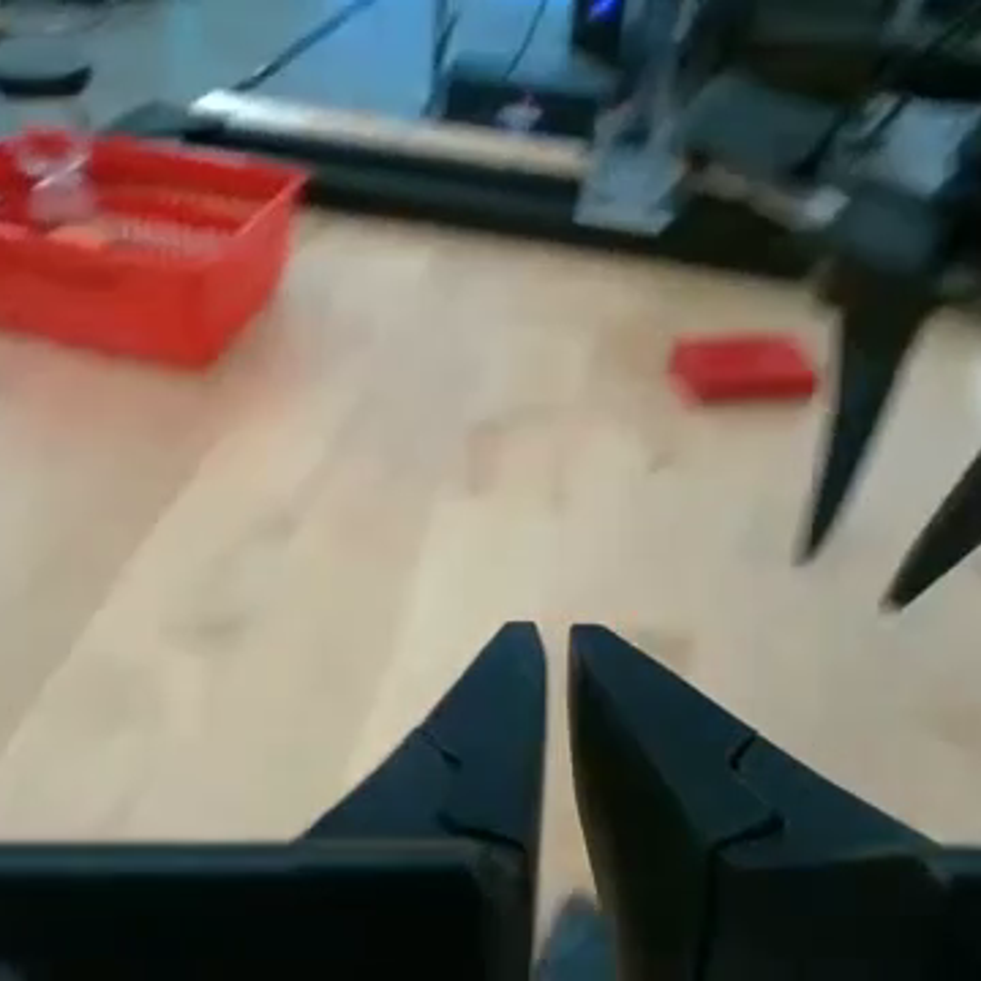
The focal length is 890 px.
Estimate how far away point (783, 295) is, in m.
0.49
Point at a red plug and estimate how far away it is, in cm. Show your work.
Pixel: (745, 366)
Edge pixels: (671, 369), (813, 369)
Apparent span = 813 - 671 = 142 px
Real span: about 6.4 cm
Depth = focal length * real span / apparent span = 890 * 6.4 / 142 = 40.1 cm
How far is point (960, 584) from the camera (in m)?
0.32
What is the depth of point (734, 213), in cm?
49.4
